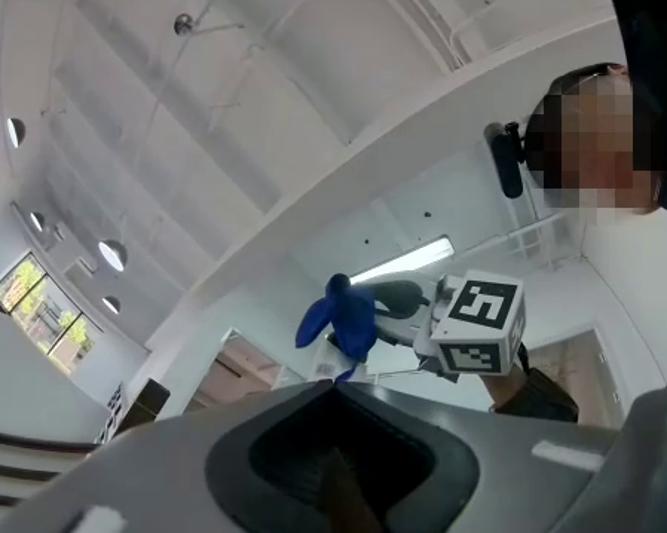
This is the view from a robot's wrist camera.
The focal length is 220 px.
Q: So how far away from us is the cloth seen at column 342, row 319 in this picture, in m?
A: approximately 0.260 m
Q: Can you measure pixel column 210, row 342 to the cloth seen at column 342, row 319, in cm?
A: approximately 275.2 cm
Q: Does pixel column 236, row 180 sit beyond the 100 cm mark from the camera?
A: yes
